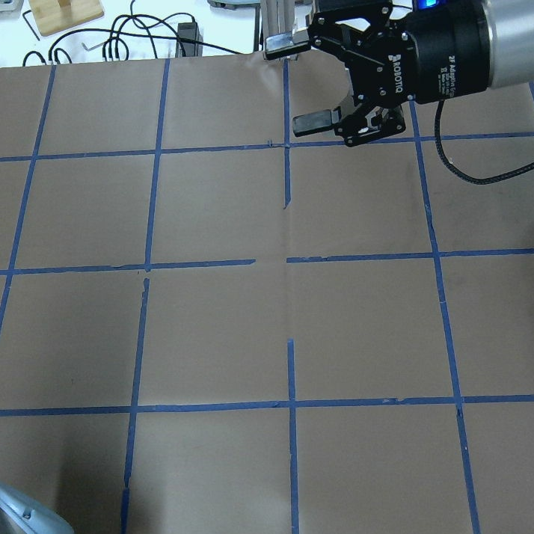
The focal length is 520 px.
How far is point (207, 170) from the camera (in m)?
0.97
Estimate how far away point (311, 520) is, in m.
0.72
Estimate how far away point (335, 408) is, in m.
0.78
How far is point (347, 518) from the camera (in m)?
0.72
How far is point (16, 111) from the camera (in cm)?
105.0
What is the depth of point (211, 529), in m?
0.72
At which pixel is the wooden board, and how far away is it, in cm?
(51, 16), 126.4 cm
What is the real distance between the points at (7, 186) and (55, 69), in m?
0.29
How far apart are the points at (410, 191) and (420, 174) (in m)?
0.04
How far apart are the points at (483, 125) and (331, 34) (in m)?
0.65
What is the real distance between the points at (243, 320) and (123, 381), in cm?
21.0
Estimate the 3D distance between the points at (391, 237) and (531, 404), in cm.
33.5
